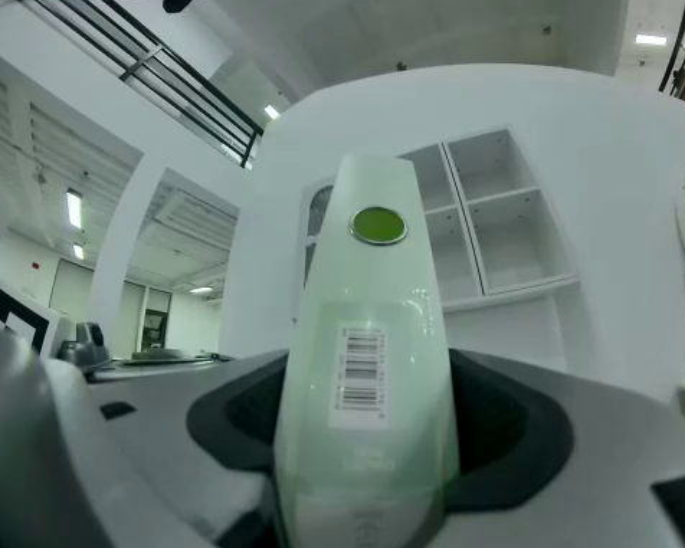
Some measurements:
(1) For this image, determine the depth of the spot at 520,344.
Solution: Roughly 632 mm.
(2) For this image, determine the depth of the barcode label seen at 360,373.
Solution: Roughly 83 mm.
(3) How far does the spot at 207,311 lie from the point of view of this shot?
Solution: Roughly 4996 mm.
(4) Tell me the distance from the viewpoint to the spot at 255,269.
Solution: Roughly 1553 mm.
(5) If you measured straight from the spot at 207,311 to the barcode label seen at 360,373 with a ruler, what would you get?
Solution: Roughly 5963 mm.
